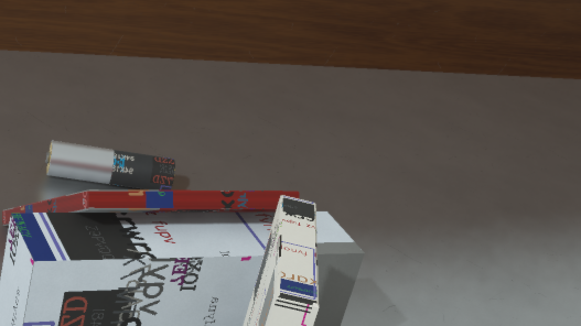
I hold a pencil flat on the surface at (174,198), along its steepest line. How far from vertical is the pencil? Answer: 34°
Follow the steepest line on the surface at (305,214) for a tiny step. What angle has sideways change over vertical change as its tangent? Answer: 90°
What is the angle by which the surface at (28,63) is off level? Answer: 0°
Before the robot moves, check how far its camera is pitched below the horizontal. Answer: 24°
